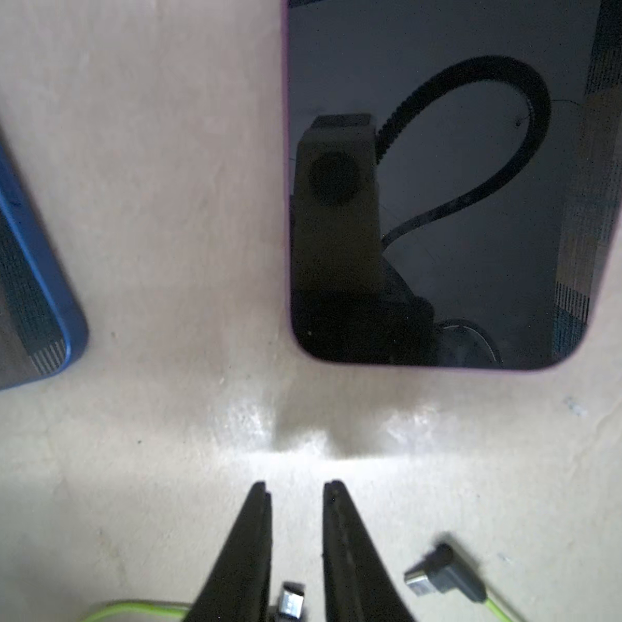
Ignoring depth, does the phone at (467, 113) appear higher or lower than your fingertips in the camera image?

Higher

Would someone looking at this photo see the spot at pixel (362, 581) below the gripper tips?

Yes

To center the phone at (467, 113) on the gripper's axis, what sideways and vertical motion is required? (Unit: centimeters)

Right: 3.7 cm, up: 8.9 cm

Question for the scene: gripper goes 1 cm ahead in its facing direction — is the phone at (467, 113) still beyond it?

Yes

